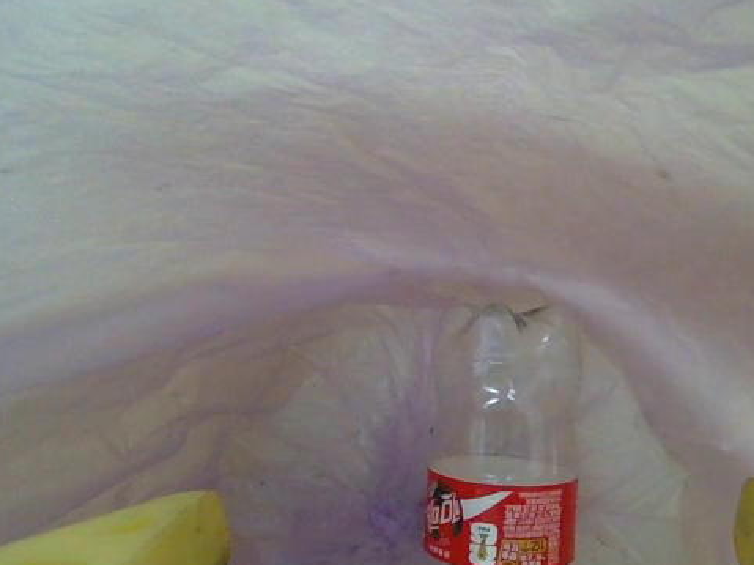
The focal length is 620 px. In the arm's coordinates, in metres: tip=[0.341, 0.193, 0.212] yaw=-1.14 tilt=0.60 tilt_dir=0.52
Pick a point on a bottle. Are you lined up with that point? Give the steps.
Bottle: at (501, 493)
Where the gripper would land if lowered vertically: (502, 430)
Offset right in the picture: about -0.001 m
Offset up in the picture: about -0.021 m
Picture right, in the arm's axes = (cos(yaw), sin(yaw)) = (cos(-1.14), sin(-1.14)) = (0.418, -0.909)
Picture up, in the arm's axes = (-sin(yaw), cos(yaw)) = (0.909, 0.418)
Move = offset right * picture right + offset up * picture up = -0.001 * (0.418, -0.909) + (-0.021) * (0.909, 0.418) = (-0.020, -0.008) m
Target = tip + move = (0.341, 0.193) + (-0.020, -0.008) = (0.321, 0.185) m
Distance to move = sqrt((-0.020)^2 + (-0.008)^2) = 0.022 m
Lined up (within 0.02 m)? 0.022 >= 0.02, so no
